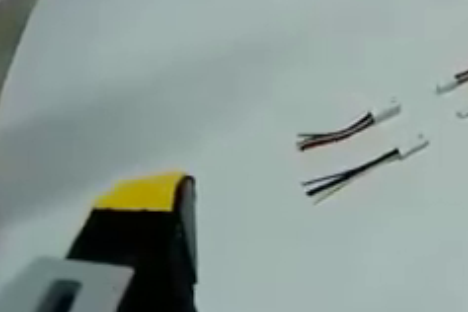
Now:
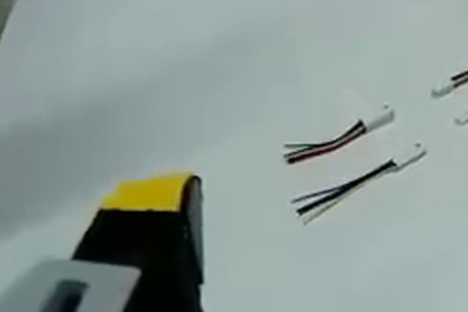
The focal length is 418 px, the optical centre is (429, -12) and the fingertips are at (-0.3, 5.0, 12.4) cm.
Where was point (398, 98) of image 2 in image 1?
[403, 93]
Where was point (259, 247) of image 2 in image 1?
[268, 226]
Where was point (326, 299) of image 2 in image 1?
[330, 274]
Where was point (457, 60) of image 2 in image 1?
[461, 61]
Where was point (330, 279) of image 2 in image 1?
[334, 255]
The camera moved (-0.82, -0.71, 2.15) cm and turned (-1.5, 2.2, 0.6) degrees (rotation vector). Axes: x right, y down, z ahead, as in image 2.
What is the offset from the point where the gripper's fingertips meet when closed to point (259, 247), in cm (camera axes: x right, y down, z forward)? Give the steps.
In image 1: (268, 226)
Lens distortion: too large to triangulate
Depth by eye ≈ 21.2 cm
Right of the camera ≈ -10.8 cm
Down from the camera ≈ 16.5 cm
From the fingertips = (right, down, depth) − fingertips = (-10.8, 16.5, 21.2) − (-0.3, 5.0, 12.4) = (-10.5, 11.5, 8.8) cm
Is that point where the fingertips would close? no
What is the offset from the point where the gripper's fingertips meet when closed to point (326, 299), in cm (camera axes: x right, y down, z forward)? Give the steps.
In image 1: (330, 274)
Lens distortion: too large to triangulate
Depth by eye ≈ 18.5 cm
Right of the camera ≈ -5.9 cm
Down from the camera ≈ 17.8 cm
From the fingertips = (right, down, depth) − fingertips = (-5.9, 17.8, 18.5) − (-0.3, 5.0, 12.4) = (-5.6, 12.8, 6.1) cm
Is that point where the fingertips would close? no
